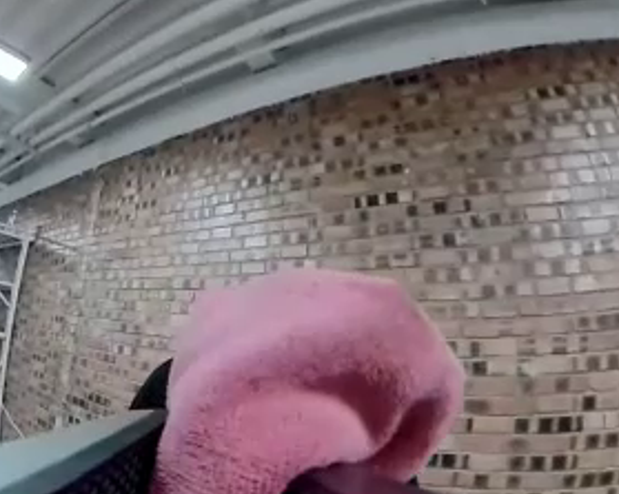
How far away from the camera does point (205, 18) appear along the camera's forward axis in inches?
48.88

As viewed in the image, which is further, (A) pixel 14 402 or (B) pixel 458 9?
(A) pixel 14 402

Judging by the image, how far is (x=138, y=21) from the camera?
1542 mm

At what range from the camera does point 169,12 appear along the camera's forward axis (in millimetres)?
1531

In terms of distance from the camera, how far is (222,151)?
5.358ft

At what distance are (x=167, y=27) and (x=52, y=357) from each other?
2.06 meters

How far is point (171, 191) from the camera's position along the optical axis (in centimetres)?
168.0

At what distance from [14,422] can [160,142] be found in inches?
90.07

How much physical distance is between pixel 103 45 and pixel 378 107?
1696 millimetres

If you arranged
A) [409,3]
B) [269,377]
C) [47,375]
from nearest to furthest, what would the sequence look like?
[269,377], [409,3], [47,375]

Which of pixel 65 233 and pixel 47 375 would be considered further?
pixel 65 233

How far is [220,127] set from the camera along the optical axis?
169.1cm

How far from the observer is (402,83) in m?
1.42

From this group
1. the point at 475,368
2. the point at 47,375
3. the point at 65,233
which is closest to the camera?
the point at 475,368

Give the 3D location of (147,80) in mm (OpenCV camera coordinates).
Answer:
(-795, -890, 1497)

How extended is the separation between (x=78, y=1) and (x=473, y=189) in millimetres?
2143

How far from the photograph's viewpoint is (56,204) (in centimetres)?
209.5

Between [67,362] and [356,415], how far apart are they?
7.157 feet

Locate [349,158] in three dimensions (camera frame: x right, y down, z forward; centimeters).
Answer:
(17.1, -36.1, 139.9)

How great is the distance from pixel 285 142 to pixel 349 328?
1.53 m

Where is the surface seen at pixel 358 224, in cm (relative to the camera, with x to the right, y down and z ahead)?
(18.5, -8.3, 130.9)

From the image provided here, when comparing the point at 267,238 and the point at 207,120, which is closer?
the point at 267,238

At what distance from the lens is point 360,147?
1.40 metres
